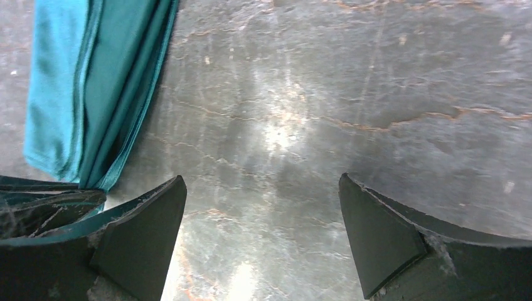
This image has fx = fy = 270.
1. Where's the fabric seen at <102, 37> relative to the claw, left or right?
left
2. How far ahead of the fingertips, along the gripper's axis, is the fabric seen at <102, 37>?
roughly 13.2 centimeters
